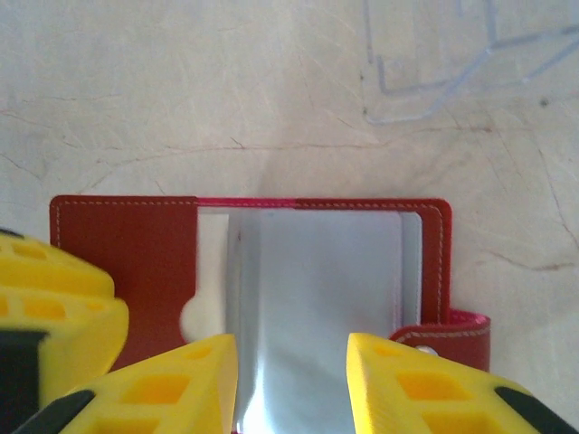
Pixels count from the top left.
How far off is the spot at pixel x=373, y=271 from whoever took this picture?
13.2cm, roughly.
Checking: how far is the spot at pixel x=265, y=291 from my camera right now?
14.1cm.
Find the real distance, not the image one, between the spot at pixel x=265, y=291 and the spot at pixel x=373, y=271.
The distance is about 4.3cm.
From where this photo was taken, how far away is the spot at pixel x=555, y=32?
12.4cm, roughly.
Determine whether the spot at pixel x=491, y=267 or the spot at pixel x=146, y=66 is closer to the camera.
The spot at pixel x=491, y=267, I think.
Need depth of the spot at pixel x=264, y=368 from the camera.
Roughly 14.2cm from the viewpoint.
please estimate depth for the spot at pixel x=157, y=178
Maybe 16.6cm.
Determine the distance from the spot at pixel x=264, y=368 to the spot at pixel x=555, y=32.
Estimated: 16.4cm.
